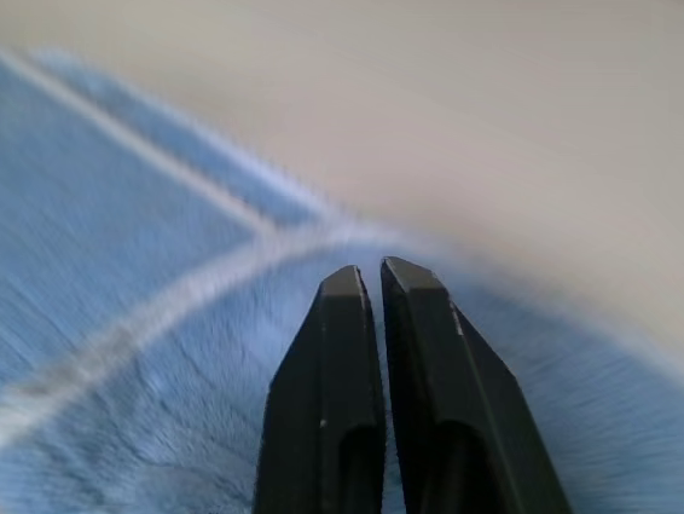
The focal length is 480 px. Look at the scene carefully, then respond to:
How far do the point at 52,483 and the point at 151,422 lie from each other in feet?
0.067

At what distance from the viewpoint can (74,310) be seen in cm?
12.2

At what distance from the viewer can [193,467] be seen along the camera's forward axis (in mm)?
94

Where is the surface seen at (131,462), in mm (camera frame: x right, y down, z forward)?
(-42, 41, 93)

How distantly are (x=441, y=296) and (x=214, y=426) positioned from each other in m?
0.056

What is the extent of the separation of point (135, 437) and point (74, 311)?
4.4 centimetres

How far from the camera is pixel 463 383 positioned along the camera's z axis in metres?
0.063

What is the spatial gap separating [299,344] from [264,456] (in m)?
0.018

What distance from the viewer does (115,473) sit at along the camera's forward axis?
3.59 inches

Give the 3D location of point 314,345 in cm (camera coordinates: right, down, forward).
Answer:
(-0.4, 1.3, 7.0)

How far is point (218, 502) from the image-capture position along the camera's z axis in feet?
0.297

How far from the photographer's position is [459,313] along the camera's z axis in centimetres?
7.5

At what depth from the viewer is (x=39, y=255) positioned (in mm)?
138

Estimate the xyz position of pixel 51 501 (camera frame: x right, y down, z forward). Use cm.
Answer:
(-5.5, 4.7, 8.8)

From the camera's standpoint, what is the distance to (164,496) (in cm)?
9.0

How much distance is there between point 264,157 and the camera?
0.185 meters
